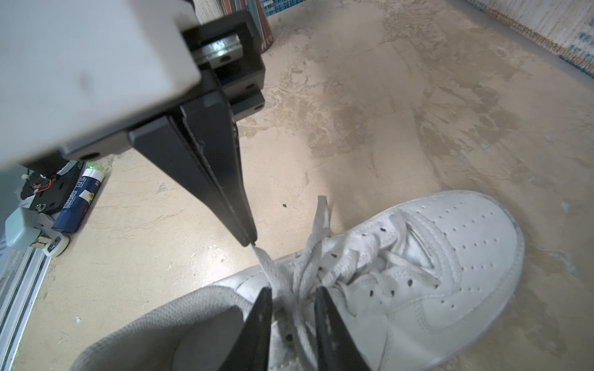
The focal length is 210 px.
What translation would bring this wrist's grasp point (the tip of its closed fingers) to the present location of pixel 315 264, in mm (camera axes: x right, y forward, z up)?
(13, 19, 9)

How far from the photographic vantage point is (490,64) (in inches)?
10.67

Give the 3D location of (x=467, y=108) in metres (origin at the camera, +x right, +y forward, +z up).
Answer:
(0.207, 0.248, 0.083)

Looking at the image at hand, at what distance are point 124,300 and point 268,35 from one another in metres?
0.464

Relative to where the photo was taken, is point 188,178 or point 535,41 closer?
point 188,178

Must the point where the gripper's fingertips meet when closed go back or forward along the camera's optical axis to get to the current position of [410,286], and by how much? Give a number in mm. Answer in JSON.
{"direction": "forward", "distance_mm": 30}

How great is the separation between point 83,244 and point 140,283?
135 millimetres

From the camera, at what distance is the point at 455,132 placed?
23.8cm

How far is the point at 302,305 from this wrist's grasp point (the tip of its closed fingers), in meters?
0.009

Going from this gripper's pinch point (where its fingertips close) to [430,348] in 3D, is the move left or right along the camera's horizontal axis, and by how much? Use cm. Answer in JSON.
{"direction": "right", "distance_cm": 8.4}

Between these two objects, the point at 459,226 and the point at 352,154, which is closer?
the point at 459,226

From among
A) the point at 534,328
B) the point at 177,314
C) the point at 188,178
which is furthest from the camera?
the point at 534,328

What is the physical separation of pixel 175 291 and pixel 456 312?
10.07 inches

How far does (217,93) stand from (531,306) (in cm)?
25.5

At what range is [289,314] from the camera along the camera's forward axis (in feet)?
0.319

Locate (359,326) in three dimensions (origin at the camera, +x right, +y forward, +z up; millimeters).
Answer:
(36, 116, -75)

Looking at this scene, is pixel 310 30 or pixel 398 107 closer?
pixel 398 107

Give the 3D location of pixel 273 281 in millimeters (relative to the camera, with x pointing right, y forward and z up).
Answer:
(-10, 106, -47)

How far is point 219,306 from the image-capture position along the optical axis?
0.134 metres

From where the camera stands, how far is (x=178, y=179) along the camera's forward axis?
0.102 metres

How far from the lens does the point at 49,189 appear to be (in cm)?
36.3

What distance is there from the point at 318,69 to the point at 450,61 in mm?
189

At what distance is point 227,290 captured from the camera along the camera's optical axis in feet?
0.407

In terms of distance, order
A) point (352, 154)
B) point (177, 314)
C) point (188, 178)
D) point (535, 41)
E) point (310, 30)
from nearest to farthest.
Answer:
point (188, 178) < point (177, 314) < point (352, 154) < point (535, 41) < point (310, 30)

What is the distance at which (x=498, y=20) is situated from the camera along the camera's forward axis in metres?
0.313

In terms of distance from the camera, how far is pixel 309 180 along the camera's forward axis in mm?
256

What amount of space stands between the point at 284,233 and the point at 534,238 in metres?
0.220
